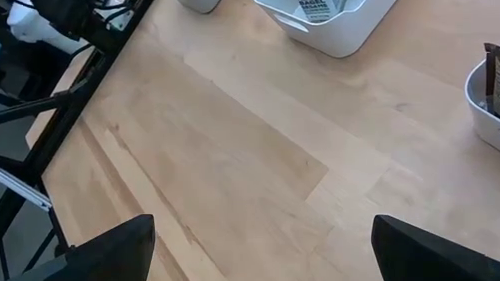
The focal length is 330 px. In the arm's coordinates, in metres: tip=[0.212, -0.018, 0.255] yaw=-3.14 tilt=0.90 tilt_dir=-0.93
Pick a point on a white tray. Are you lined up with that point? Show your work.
White tray: pixel (336, 37)
Going straight down, the gripper lands at: (407, 260)
Error right in the image ≈ -0.028 m
Error up in the image ≈ 0.240 m
Image right, in the arm's axes = (cos(yaw), sin(yaw)) = (cos(-3.14), sin(-3.14)) = (-1.000, -0.002)
Image up, in the arm's axes = (-sin(yaw), cos(yaw)) = (0.002, -1.000)
Move = error right · image right + error up · image up = -0.028 · (-1.000, -0.002) + 0.240 · (0.002, -1.000) = (0.028, -0.240) m
New position = tip + move = (0.212, -0.018) + (0.028, -0.240) = (0.240, -0.258) m
Length of the move = √(0.028² + (-0.240)²) = 0.242 m
Lined up (within 0.02 m)? 0.242 ≥ 0.02, so no
